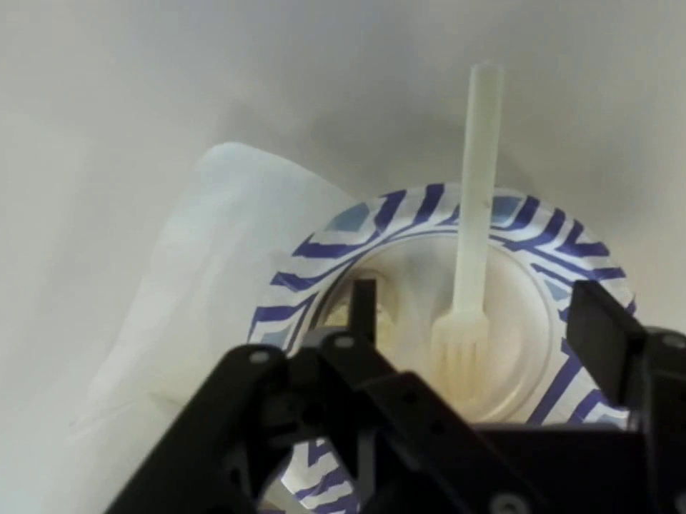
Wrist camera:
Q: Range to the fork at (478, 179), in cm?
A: 17.3 centimeters.
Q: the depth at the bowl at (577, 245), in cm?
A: 17.9 centimeters.
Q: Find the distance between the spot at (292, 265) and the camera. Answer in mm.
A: 180 millimeters.
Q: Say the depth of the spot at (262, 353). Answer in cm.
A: 11.5 centimeters.
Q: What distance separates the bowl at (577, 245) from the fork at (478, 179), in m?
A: 0.043 meters.
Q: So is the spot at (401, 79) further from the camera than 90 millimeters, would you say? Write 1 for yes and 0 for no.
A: 1
